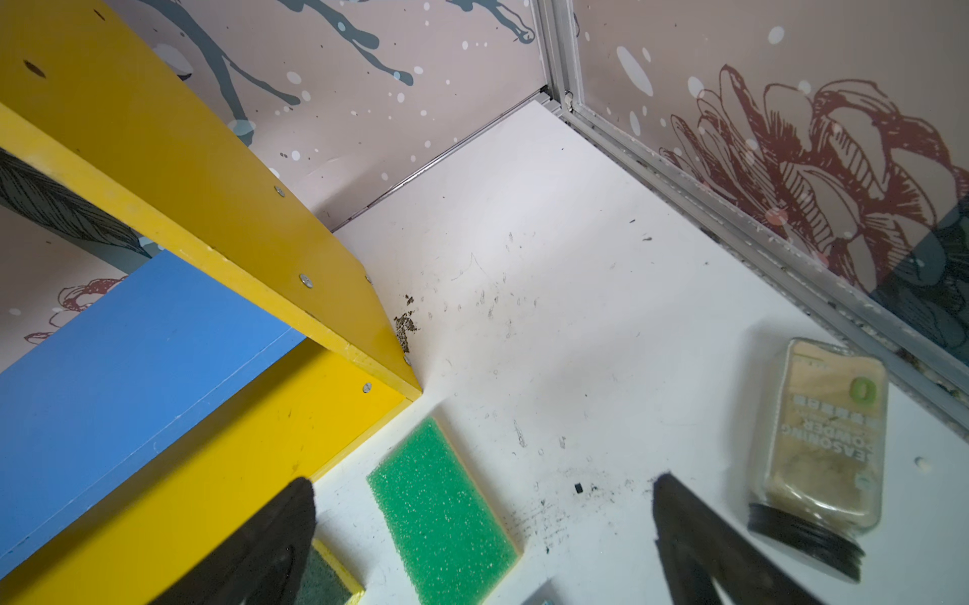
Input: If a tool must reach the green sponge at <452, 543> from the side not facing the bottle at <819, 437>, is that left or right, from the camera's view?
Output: left
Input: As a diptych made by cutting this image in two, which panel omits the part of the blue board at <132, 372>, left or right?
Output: right
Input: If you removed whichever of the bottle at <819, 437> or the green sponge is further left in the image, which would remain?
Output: the bottle
